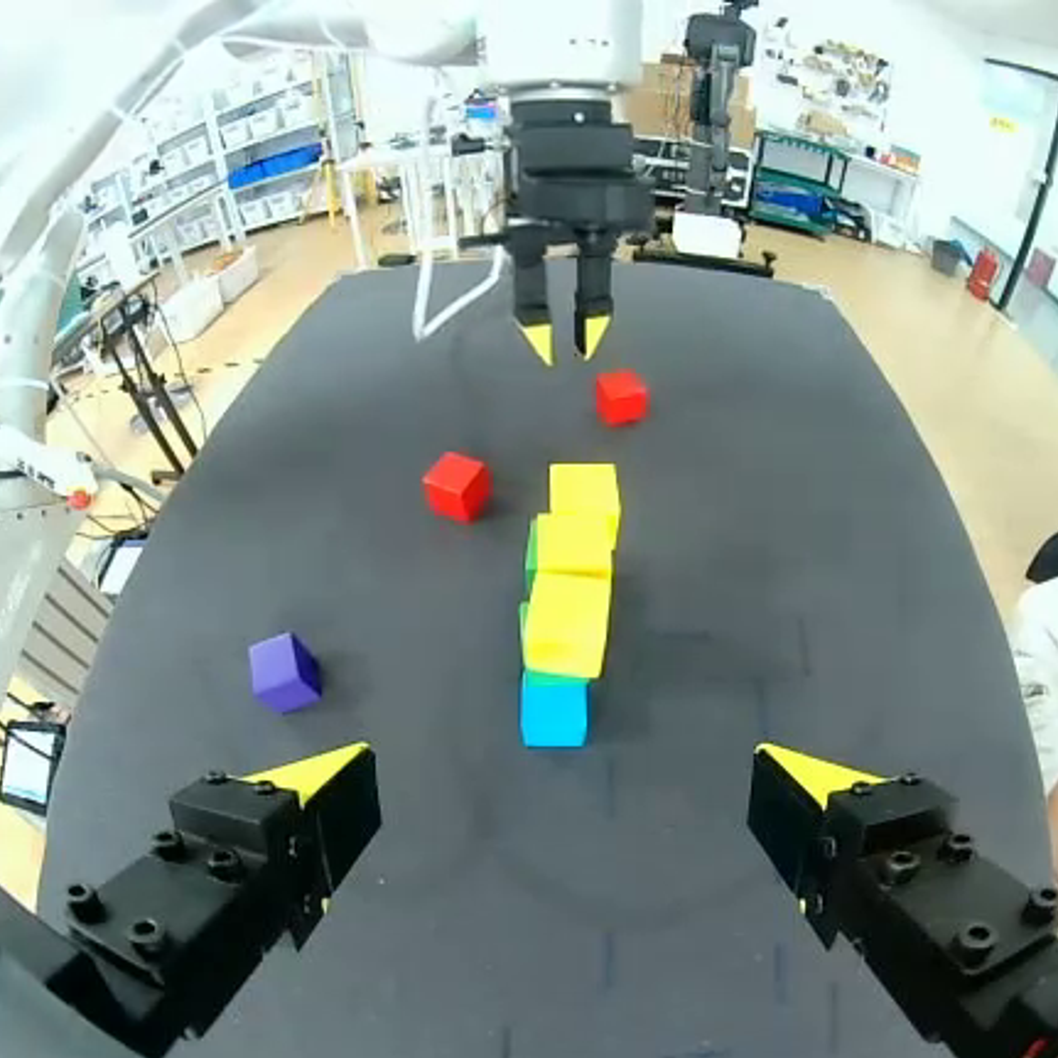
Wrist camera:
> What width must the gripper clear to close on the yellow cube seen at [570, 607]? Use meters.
0.030
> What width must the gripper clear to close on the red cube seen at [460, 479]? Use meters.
0.042
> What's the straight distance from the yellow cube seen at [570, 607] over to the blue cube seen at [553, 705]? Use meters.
0.062
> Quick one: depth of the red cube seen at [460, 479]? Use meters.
0.316
